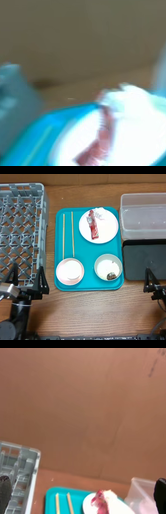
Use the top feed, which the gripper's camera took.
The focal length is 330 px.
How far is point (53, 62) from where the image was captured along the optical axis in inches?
30.17

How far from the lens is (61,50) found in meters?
0.740

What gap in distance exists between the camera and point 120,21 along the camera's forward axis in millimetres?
649

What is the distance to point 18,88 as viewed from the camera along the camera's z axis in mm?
684

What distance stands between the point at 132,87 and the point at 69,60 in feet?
0.893

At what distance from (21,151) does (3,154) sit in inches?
1.79

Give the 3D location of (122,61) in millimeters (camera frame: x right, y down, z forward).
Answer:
(84, -46, 697)

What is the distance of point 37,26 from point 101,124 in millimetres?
323

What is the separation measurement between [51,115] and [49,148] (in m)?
0.080

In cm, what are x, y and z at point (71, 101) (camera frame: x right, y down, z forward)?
(-2.0, 3.8, 69.0)

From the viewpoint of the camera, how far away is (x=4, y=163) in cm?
57.3

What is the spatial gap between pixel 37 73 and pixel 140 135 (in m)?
0.395

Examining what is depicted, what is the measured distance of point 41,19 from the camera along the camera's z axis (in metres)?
0.717

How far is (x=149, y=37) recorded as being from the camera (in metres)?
0.643

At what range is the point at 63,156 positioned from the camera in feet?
1.618

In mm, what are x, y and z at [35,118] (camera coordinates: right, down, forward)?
(-90, 72, 703)

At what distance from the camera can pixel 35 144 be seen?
0.594 m

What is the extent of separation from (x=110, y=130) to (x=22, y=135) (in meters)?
0.231
